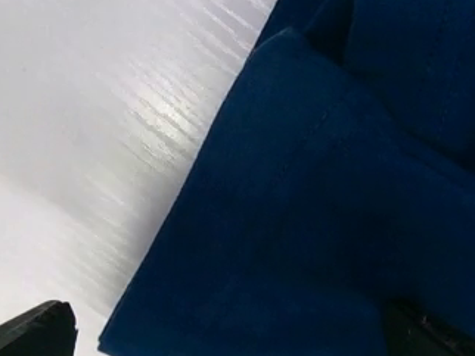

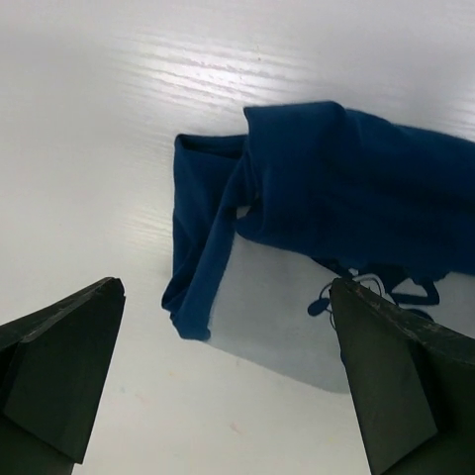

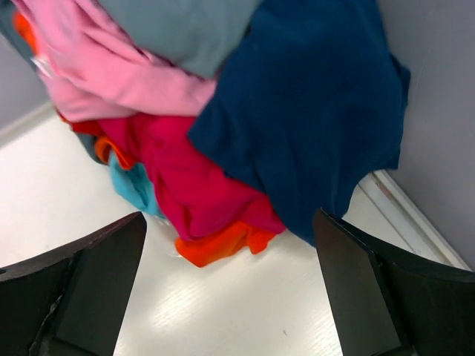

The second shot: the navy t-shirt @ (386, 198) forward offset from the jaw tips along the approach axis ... 6.4 cm
